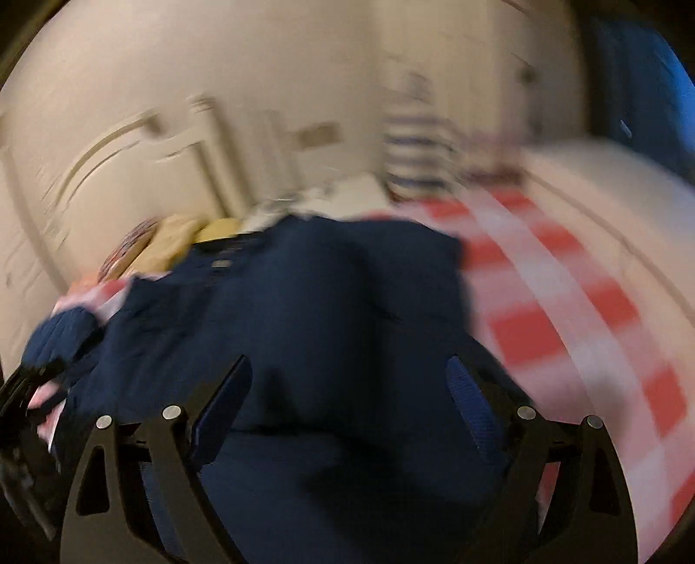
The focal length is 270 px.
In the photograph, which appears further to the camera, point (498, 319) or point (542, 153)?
point (542, 153)

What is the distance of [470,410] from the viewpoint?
86 millimetres

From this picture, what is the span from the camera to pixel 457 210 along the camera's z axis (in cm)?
33.1

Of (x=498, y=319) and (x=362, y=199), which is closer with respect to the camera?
(x=498, y=319)

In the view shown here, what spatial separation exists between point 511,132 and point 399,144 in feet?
1.458

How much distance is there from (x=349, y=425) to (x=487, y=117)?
0.407 metres

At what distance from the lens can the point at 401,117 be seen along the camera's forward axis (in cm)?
63.0

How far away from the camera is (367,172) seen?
100.1 cm

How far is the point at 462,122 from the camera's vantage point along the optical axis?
327 mm

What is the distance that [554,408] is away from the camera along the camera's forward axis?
0.122 meters

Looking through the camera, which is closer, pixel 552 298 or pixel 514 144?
pixel 552 298

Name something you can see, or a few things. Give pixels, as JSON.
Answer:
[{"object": "jacket", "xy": [326, 304]}]

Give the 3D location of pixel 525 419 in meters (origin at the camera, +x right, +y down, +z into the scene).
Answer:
(0.056, 0.042, 0.063)

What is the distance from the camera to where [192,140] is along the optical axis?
31.63 inches

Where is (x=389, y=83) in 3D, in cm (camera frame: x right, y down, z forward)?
(11.6, -58.0, 59.5)

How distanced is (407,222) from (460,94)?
0.242 m

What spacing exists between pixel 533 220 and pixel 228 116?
105.5cm

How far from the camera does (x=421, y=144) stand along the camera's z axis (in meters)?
0.639
